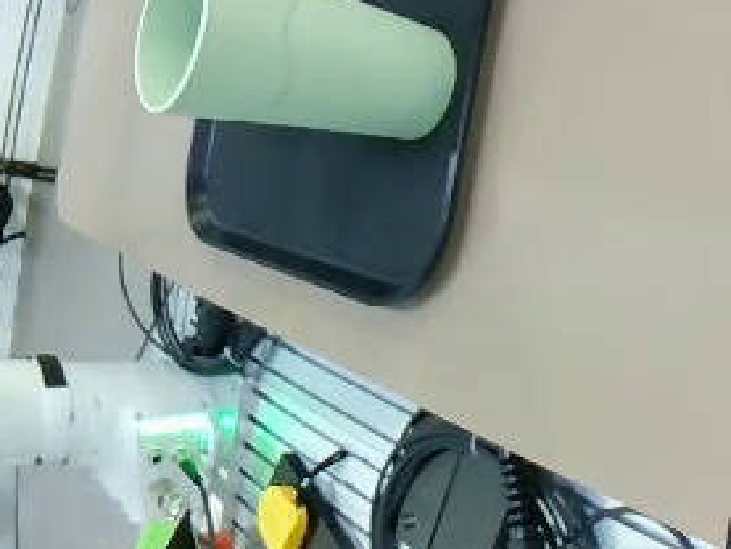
Input: What distance is there between the surface at (46, 51) and the surface at (354, 423) (m)? No need to be exact. Tell me briefly.
Output: Close to 3.83 m.
Input: Nearer to camera: the surface at (368, 64), or the surface at (46, 51)? Tell me briefly.
Output: The surface at (368, 64) is closer to the camera.
Input: Report the depth value at the surface at (354, 423). (in m) No need to be exact. Tell me briefly.
Output: Maybe 0.83 m.
Input: In the actual world, the surface at (77, 302) is how far from the surface at (397, 286) (m)? No need to be exact. Tell me briefly.
Output: Straight line: 3.37 m.
Input: Tell me the distance from the camera to the surface at (77, 302). (in m) No need to be exact. Tell me briefly.
Output: It's roughly 3.71 m from the lens.
Input: What's the camera's distance to the surface at (296, 420) (m)? No need to be exact. Tell me briefly.
Output: The depth is 0.91 m.
Input: Which of these is closer to the viewer: the surface at (397, 286) or the surface at (77, 186)? Tell me briefly.
Output: The surface at (397, 286) is closer to the camera.
Input: Measure the straight-line distance from the surface at (296, 420) to the surface at (77, 186). (in m) No need to be exact. Tell me briefly.
Output: It comes to 0.39 m.
